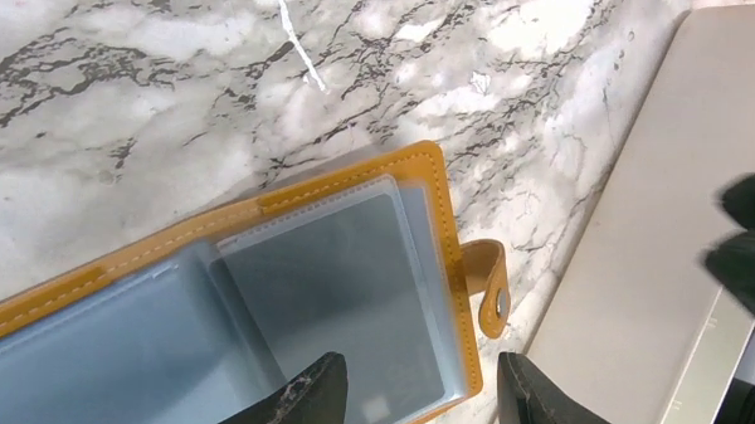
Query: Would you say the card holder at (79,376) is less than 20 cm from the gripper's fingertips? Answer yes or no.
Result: Yes
